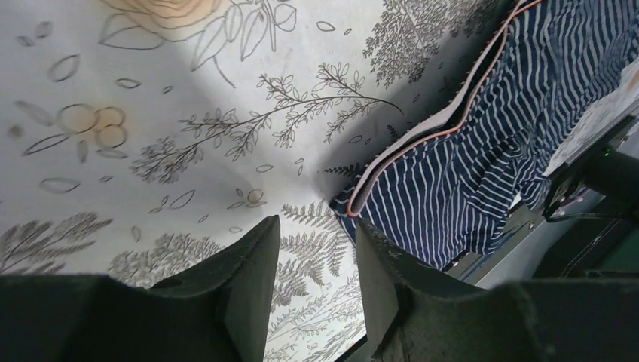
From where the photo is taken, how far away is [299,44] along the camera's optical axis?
122 millimetres

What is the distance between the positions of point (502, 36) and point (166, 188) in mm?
196

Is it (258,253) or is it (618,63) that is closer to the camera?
(258,253)

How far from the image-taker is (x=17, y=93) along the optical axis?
3.28 inches

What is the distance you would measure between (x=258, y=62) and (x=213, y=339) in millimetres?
92

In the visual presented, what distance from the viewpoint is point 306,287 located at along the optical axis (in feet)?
0.70

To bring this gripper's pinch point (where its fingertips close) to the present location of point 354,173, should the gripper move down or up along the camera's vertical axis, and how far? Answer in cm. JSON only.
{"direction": "up", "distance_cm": 2.5}

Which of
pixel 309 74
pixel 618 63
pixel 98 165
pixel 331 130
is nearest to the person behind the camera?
pixel 98 165

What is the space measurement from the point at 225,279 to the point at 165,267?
0.256 feet

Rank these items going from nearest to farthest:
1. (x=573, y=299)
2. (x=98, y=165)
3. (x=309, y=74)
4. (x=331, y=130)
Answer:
(x=573, y=299)
(x=98, y=165)
(x=309, y=74)
(x=331, y=130)

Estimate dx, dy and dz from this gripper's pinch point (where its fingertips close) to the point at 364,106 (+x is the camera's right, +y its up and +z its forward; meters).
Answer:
(0.023, 0.057, 0.009)

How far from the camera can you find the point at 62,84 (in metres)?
0.09

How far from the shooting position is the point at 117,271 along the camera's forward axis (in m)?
0.13

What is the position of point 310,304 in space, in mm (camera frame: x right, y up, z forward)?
(-7, -85, 230)

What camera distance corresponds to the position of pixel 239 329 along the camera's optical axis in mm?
73

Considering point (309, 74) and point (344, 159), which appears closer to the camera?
point (309, 74)

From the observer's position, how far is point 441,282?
0.252 feet

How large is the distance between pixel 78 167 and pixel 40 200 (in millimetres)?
15

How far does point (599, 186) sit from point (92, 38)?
595 mm

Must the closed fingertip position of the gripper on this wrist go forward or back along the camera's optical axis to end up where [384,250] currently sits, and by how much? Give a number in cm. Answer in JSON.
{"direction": "back", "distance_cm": 4.8}

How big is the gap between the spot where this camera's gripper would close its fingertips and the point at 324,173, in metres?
0.03

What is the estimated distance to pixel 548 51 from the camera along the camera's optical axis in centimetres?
21.9

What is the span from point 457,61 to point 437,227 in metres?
0.14

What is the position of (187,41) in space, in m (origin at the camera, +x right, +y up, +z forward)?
(-0.041, 0.044, 0.099)

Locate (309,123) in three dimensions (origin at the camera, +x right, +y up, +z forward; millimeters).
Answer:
(-5, 27, 144)

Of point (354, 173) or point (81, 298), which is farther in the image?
point (354, 173)

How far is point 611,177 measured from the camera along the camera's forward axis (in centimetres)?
44.6
